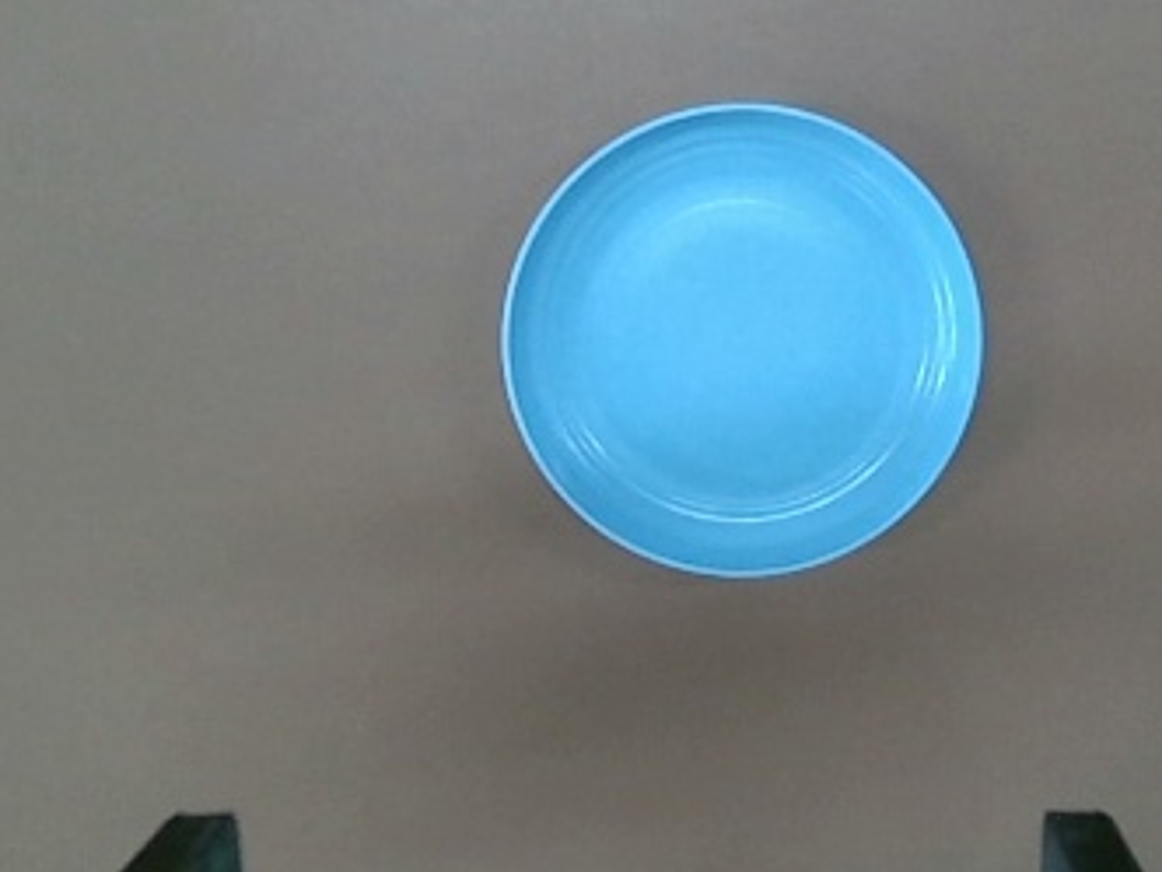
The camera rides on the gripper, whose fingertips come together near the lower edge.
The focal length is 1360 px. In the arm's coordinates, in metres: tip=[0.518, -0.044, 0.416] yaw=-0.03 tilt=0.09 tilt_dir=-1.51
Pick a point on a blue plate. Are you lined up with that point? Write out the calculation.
Blue plate: at (743, 341)
Going straight down, the gripper lands at: (699, 305)
Gap right in the image ~ 0.018 m
Gap up in the image ~ -0.015 m
Image right, in the arm's axes = (cos(yaw), sin(yaw)) = (cos(-0.03), sin(-0.03)) = (1.000, -0.030)
Image up, in the arm's axes = (-sin(yaw), cos(yaw)) = (0.030, 1.000)
Move = gap right * image right + gap up * image up = 0.018 * (1.000, -0.030) + (-0.015) * (0.030, 1.000) = (0.018, -0.016) m
Goal = tip + move = (0.518, -0.044) + (0.018, -0.016) = (0.536, -0.060) m
Distance to move = sqrt(0.018**2 + (-0.016)**2) = 0.024 m
Lined up (within 0.02 m)? 0.024 >= 0.02, so no
